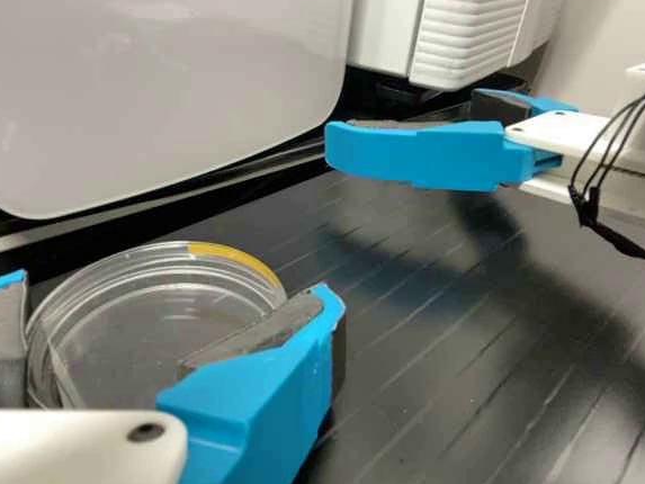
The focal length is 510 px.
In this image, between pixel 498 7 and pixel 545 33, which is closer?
pixel 498 7

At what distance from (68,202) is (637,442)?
0.28 metres

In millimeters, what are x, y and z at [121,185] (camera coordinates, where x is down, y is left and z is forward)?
(-33, 116, 291)

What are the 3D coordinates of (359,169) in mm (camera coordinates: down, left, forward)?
(-43, -22, 301)

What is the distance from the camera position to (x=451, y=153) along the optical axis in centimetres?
27.8

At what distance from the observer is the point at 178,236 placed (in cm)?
28.4

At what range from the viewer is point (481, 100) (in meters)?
0.40

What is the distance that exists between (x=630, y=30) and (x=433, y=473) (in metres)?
0.66

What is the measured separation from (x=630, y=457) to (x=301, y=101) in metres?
0.30

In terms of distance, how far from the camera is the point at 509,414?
0.668ft

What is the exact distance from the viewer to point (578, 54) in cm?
67.2

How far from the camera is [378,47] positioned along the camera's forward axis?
42.0cm

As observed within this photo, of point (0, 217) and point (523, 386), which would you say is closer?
point (523, 386)

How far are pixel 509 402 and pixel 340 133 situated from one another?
172 mm

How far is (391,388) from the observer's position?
0.21 meters

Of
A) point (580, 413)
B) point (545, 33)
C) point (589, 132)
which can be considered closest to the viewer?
point (580, 413)

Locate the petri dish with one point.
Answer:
(119, 331)

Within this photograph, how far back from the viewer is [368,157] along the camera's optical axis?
0.29 meters
